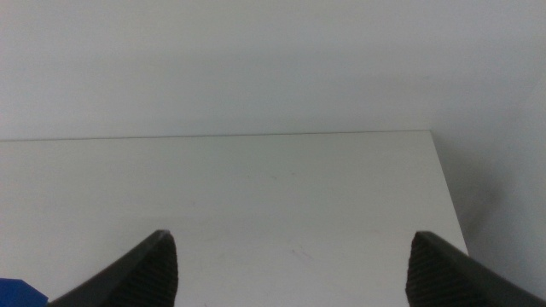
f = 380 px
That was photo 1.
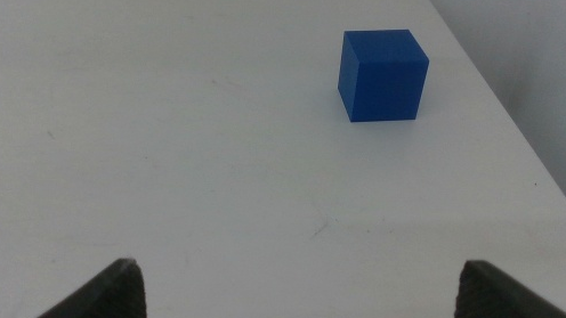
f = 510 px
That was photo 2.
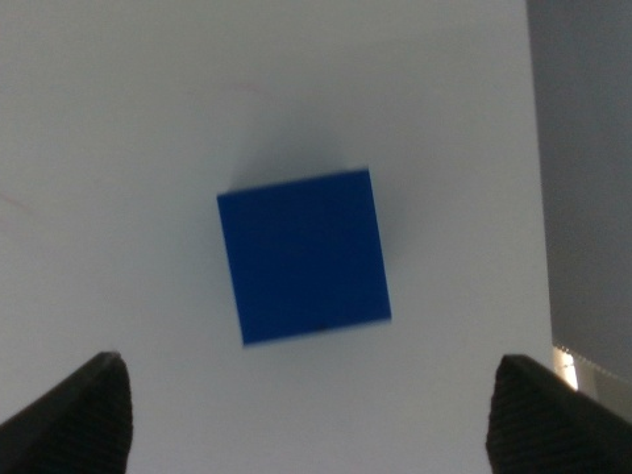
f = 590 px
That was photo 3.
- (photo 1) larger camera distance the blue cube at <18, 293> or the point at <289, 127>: the point at <289, 127>
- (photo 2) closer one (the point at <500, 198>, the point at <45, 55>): the point at <500, 198>
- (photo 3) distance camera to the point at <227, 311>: 242 millimetres
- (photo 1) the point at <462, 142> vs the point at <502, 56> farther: the point at <462, 142>
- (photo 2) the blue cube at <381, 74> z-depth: 360 millimetres
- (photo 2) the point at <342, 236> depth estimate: 299 millimetres
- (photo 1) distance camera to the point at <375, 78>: 576 millimetres
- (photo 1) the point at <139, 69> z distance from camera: 585 millimetres
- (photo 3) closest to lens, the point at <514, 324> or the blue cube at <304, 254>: the blue cube at <304, 254>
